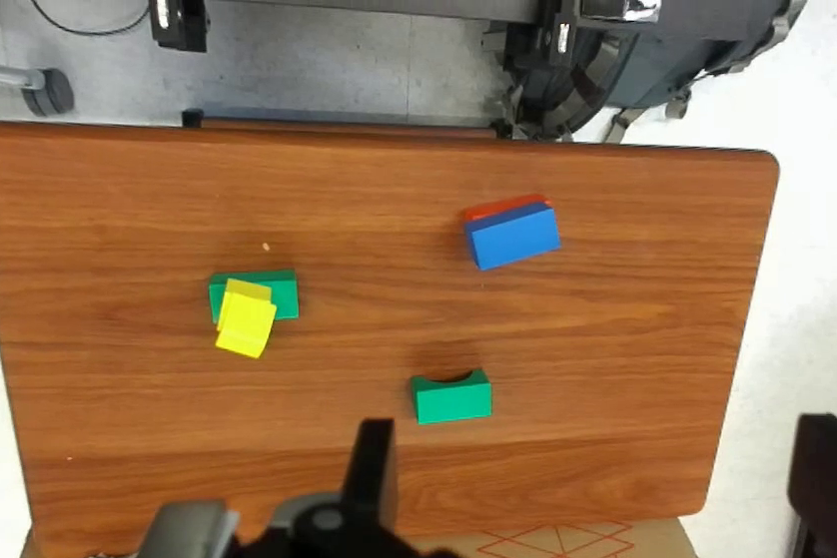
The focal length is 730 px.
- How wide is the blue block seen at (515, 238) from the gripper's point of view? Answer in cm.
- 3.7 centimetres.
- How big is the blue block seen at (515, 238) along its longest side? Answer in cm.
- 6.7 centimetres.
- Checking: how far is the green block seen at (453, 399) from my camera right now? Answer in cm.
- 59.3 centimetres.
